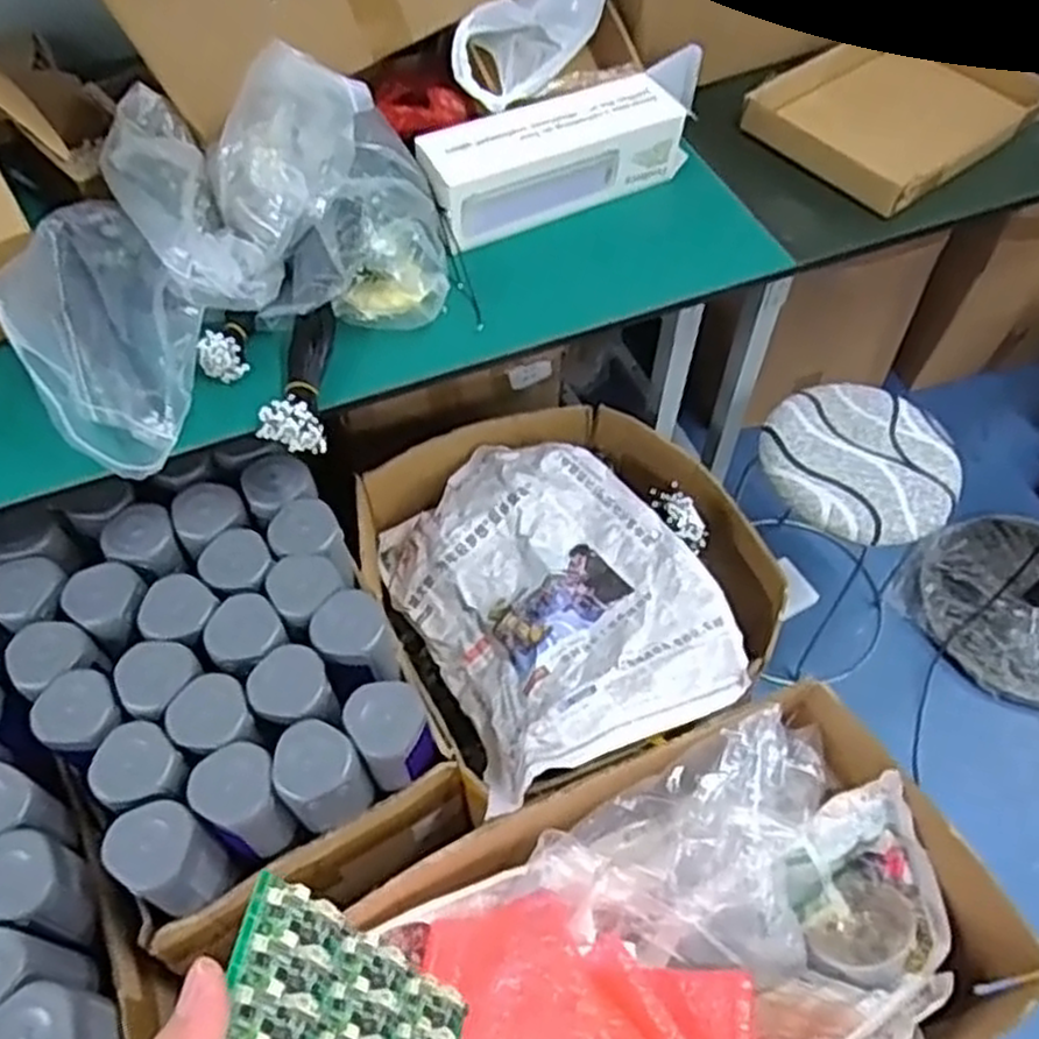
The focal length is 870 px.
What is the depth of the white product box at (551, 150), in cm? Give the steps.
Opposite edges: (432, 192), (686, 114)
Physical size ~ 34.2 cm
Size in the image = sqrt((686 - 432)**2 + (192 - 114)**2) = 266 px
Depth = focal length * physical size / size in the image = 870 * 34.2 / 266 = 111.9 cm
